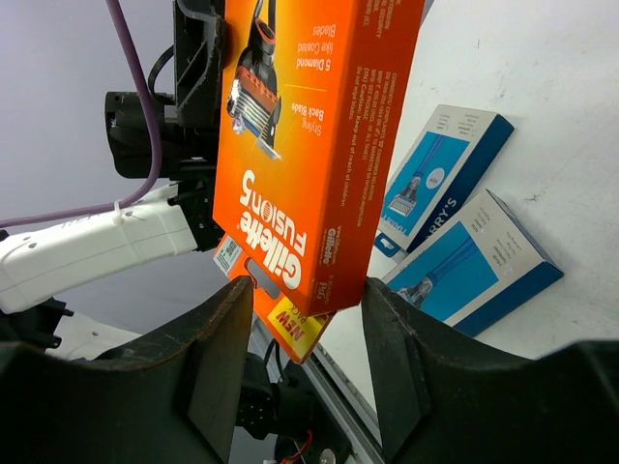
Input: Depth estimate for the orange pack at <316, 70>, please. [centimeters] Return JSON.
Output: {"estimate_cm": 11.6}
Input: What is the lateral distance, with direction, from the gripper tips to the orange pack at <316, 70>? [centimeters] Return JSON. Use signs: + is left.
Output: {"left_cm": -0.6}
